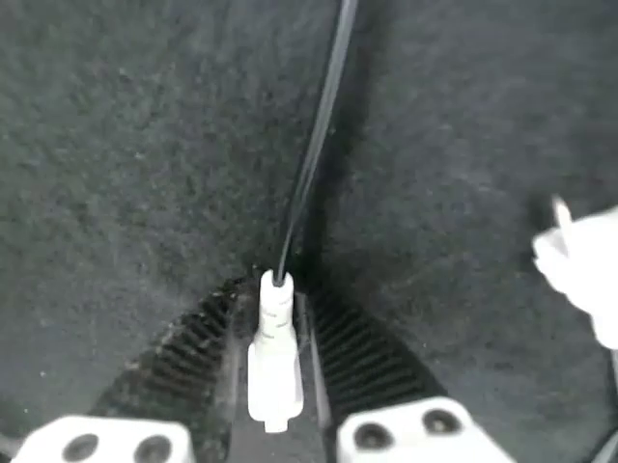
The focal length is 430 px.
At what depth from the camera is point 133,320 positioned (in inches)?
5.42

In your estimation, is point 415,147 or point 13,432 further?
point 13,432

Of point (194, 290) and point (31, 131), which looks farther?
point (194, 290)

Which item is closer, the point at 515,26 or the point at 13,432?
the point at 515,26

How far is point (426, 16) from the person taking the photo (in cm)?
7.3

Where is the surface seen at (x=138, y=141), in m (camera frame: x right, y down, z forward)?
(-0.039, -0.020, 0.095)

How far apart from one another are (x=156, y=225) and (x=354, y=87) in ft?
0.201

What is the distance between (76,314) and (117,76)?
8.7cm

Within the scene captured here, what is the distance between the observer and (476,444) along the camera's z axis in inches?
2.92

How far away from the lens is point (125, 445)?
0.072 meters

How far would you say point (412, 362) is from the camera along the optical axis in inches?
3.67

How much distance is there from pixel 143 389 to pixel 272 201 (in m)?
0.047

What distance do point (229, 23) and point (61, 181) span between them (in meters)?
0.059

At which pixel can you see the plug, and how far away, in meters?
[272, 352], 0.118 meters

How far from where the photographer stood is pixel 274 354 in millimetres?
118

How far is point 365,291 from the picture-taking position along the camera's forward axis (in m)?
0.116

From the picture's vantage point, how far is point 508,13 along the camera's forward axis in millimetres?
72

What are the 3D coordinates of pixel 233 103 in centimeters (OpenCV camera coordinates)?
(-1.7, -2.6, 8.7)
